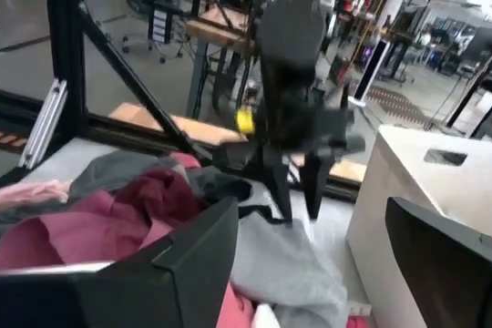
the pink garment located at (18, 194) left or right of hand = left
